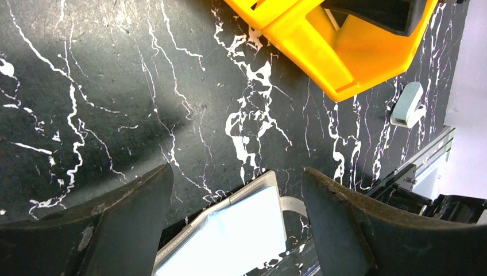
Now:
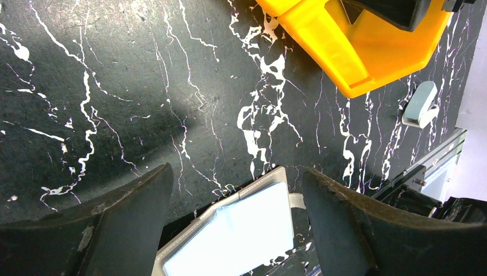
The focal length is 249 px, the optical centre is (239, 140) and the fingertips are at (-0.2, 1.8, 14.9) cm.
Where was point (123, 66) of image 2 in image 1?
[109, 78]
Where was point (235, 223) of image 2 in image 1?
[227, 227]
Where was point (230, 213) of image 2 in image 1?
[222, 218]
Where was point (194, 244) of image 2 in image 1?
[186, 250]
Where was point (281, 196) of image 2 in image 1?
[272, 199]
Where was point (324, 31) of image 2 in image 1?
[307, 40]
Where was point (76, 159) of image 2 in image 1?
[64, 171]
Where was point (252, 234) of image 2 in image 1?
[244, 238]
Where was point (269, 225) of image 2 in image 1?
[261, 229]
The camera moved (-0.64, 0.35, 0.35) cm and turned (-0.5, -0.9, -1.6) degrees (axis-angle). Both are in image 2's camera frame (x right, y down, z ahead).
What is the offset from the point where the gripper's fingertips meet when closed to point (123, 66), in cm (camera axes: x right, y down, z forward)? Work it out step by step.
In image 1: (109, 78)
Lens distortion: small
Without the rotation = (109, 78) rotated by (0.5, 0.9, 1.6) degrees = (115, 73)
Parallax in x = 115 − 123 = -8 px, too small to triangulate
Depth ≈ 15.3 cm
Right of the camera = (x − centre x) × depth ÷ focal length = (123 − 239) × 15.3 ÷ 249 = -7.1 cm
Down from the camera = (y − centre y) × depth ÷ focal length = (66 − 140) × 15.3 ÷ 249 = -4.5 cm
Offset = (right, down, depth) − fingertips = (-7.1, -4.5, 15.3) − (-0.2, 1.8, 14.9) = (-6.9, -6.3, 0.4) cm
Is that point where the fingertips would close? no
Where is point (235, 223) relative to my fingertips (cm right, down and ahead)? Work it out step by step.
In image 1: (227, 227)
Lens distortion: small
Without the rotation = (227, 227) rotated by (0.5, 0.9, 1.6) degrees = (229, 224)
Parallax in x = 229 − 235 = -6 px, too small to triangulate
Depth ≈ 23.5 cm
Right of the camera = (x − centre x) × depth ÷ focal length = (235 − 239) × 23.5 ÷ 249 = -0.4 cm
Down from the camera = (y − centre y) × depth ÷ focal length = (223 − 140) × 23.5 ÷ 249 = 7.8 cm
Offset = (right, down, depth) − fingertips = (-0.4, 7.8, 23.5) − (-0.2, 1.8, 14.9) = (-0.2, 6.0, 8.6) cm
Is that point where the fingertips would close? no
